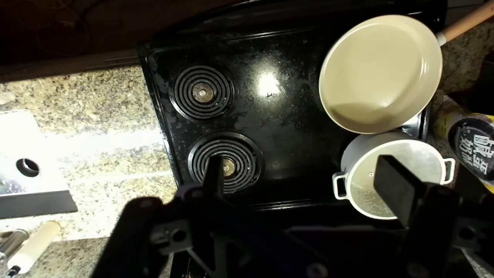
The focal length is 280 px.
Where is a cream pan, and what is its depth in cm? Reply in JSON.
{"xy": [380, 73], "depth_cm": 73.3}
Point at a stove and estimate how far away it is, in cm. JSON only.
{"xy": [278, 115], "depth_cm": 78.2}
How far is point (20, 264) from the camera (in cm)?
85.6
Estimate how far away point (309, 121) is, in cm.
78.9
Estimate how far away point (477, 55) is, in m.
0.777
